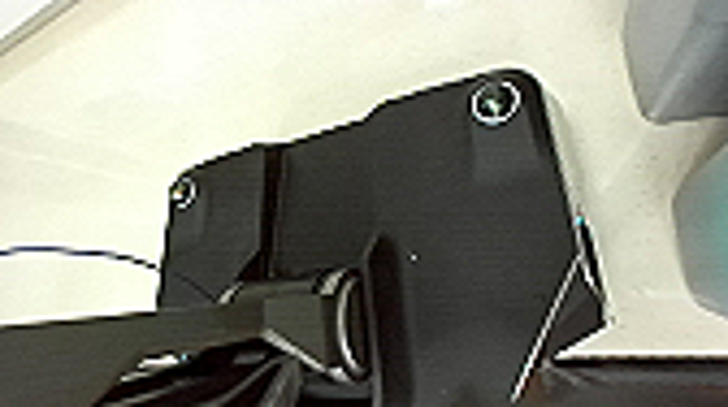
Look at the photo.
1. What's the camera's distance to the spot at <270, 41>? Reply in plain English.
Its depth is about 105.3 centimeters.
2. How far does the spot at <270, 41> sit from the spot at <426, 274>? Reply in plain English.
About 85.8 centimeters, straight-line.
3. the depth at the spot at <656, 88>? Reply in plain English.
Roughly 55.7 centimeters.
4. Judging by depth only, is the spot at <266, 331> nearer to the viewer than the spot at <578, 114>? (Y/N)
Y
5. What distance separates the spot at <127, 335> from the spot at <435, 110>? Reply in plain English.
Around 41.1 centimeters.
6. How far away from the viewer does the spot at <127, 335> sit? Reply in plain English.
It's 23.9 centimeters away.
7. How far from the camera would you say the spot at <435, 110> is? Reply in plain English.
Depth: 50.5 centimeters.
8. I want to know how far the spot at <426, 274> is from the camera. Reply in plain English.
It's about 45.5 centimeters away.
